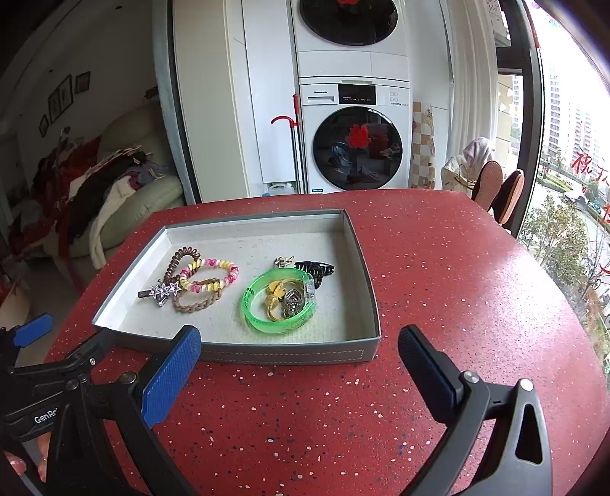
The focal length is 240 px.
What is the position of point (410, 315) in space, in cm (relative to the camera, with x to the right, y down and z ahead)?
(11.0, 5.5, 20.9)

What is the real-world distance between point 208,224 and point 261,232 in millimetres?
84

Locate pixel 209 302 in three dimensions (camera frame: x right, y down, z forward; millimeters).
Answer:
(-95, 45, 237)

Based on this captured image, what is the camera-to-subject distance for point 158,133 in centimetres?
113.1

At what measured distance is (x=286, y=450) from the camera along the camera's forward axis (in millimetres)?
124

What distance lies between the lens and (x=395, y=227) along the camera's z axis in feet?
1.121

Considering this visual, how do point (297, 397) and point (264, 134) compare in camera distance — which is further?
point (264, 134)

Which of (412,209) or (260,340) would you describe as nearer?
(260,340)

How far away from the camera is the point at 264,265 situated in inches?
11.24

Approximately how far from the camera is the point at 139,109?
42.45 inches

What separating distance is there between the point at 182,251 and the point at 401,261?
28.0 centimetres

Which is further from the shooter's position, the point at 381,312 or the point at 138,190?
the point at 138,190

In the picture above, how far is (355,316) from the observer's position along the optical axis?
21.4 cm

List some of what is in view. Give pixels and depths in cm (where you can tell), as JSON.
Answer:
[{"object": "green bangle", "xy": [280, 301]}, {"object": "brown spiral hair tie", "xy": [181, 260]}, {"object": "star hair clip", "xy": [162, 292], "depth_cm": 24.5}, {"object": "window", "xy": [564, 191]}, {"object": "grey tray", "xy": [289, 353], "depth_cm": 16.6}]

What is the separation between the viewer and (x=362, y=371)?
6.74 inches

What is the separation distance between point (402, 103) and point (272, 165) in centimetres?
82.2

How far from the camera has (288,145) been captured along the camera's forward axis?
1.198m

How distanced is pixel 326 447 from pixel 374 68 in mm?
1360
